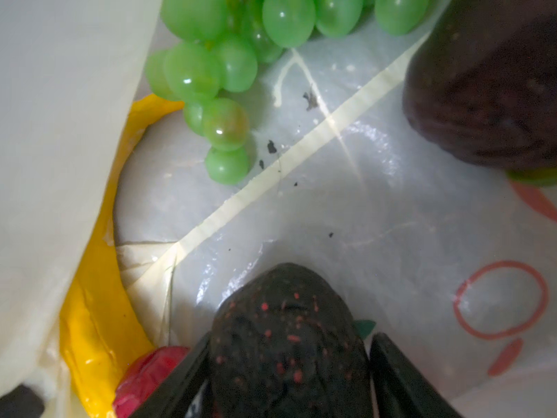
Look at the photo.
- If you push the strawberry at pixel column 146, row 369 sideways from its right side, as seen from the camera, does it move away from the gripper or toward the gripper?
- Away from the gripper
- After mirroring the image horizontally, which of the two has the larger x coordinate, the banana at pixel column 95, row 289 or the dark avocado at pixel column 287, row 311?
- The banana
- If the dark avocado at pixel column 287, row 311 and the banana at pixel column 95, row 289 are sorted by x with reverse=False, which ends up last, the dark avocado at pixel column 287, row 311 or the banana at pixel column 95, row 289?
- The dark avocado
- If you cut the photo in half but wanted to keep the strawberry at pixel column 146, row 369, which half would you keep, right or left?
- Left
